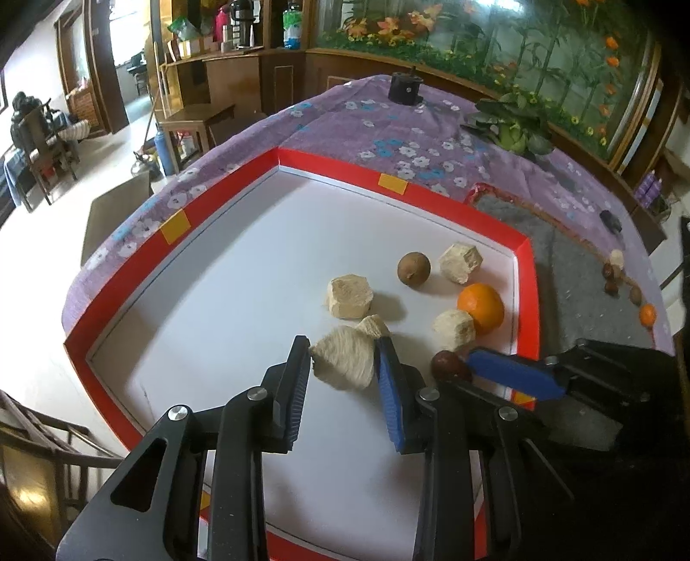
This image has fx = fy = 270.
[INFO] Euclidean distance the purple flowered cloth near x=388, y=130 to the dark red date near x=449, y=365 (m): 0.350
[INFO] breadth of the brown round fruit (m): 0.023
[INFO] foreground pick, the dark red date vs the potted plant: dark red date
